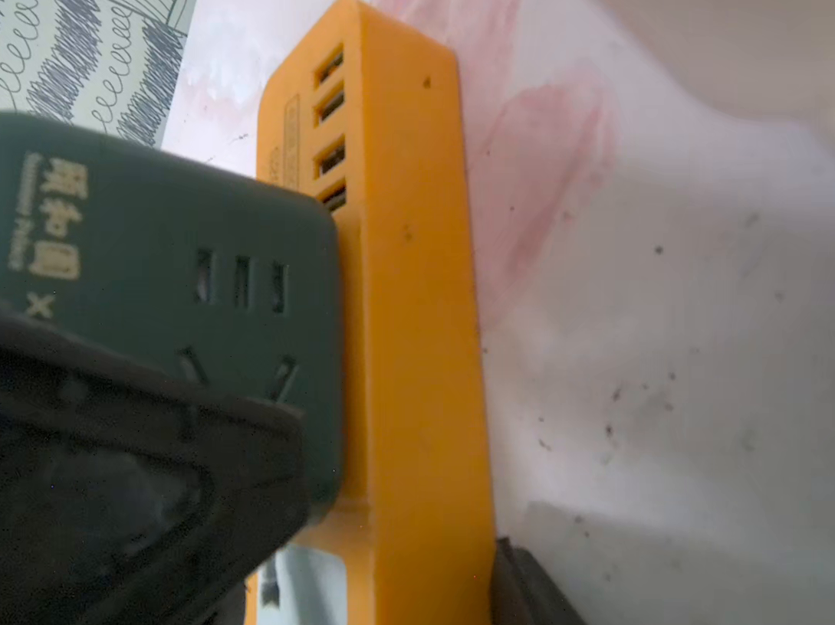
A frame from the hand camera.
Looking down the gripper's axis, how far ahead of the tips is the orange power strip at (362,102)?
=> 1.9 inches
